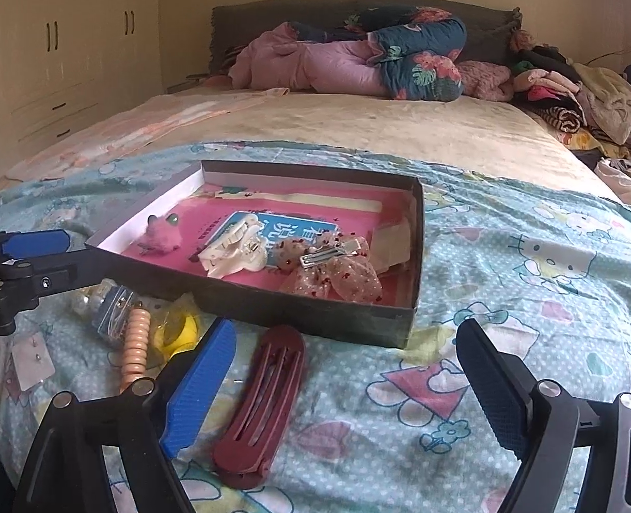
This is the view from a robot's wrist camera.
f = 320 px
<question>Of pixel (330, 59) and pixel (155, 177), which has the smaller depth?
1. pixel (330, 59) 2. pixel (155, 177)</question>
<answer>2</answer>
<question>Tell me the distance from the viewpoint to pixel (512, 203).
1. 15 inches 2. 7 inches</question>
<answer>1</answer>
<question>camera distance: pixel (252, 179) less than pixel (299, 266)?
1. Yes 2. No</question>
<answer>2</answer>
